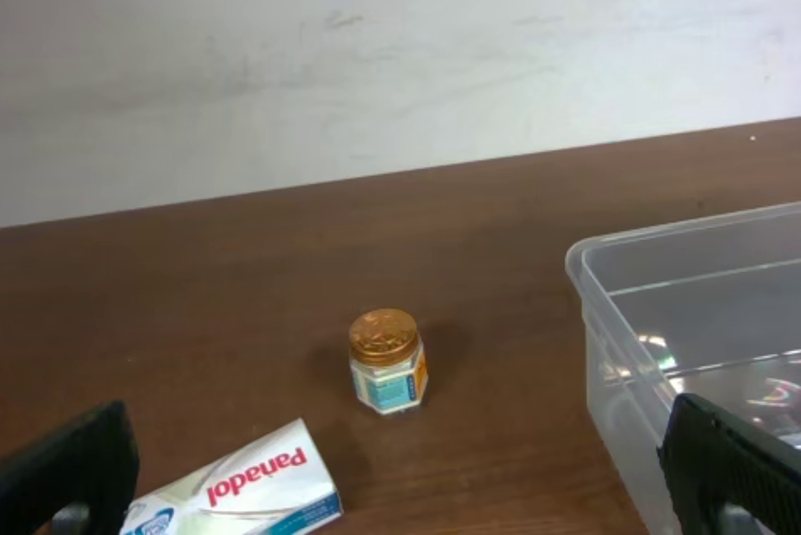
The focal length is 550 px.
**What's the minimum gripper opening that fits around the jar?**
43 mm

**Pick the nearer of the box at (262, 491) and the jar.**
the box

